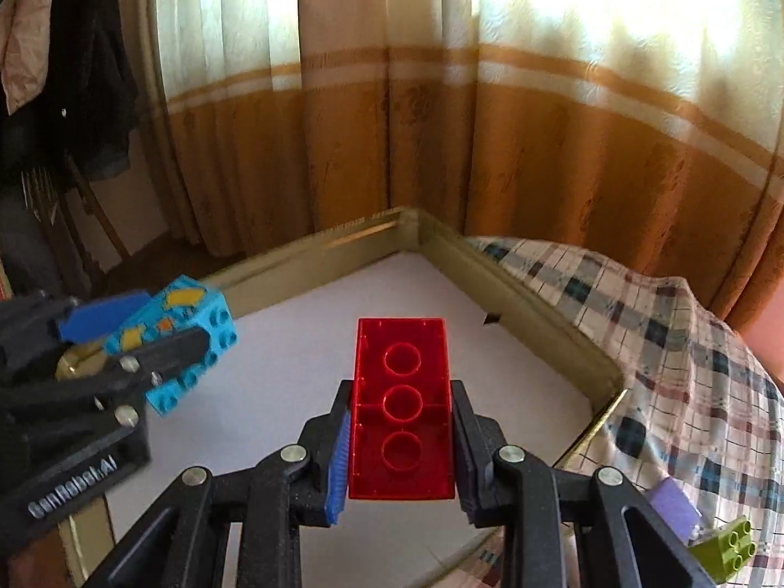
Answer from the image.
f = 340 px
Prompt: How wide is the glossy red plastic brick where the fingers would close on it? (in inches)
Response: 1.2 inches.

